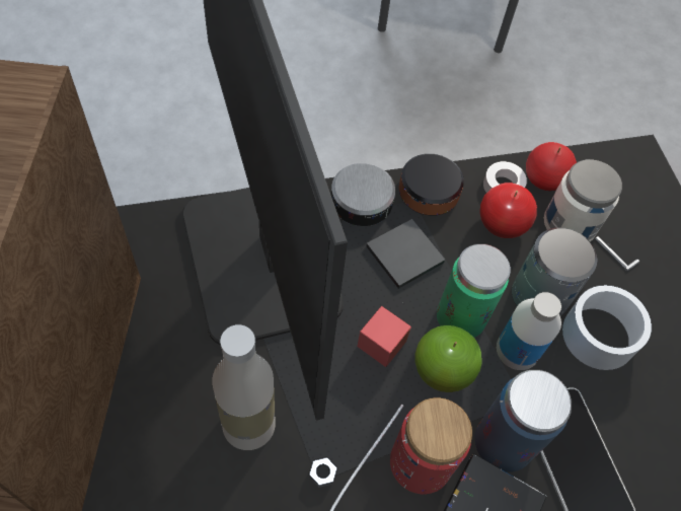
- Compute the depth of the tile at column 405, row 253 in camera coordinates. I need it in m. Number only.
= 0.974
- Could you estimate how far the bottle at column 529, row 332 is from the camera in m? Number only.
= 0.836
- What's the 3D distance the jar at column 523, row 420 to the bottle at column 529, row 332 in m? Number only.
= 0.136
- Am I right that the surface at column 523, row 399 is closer to the camera than the surface at column 324, row 306, or not? Write 1 for yes and 0 for no.
= 0
- What is the distance between the surface at column 523, row 399 and the surface at column 221, row 184, measured point to point in m? Number only.
= 1.471
- Depth to the surface at column 47, row 308, please. I need it in m. Number only.
= 0.637
- 0.3 m: is the jar at column 523, row 420 farther than that from the camera? Write 1 for yes and 0 for no.
= 1
- Is distance camera to the surface at column 218, row 350 smaller than 2 m? Write 1 for yes and 0 for no.
= 1
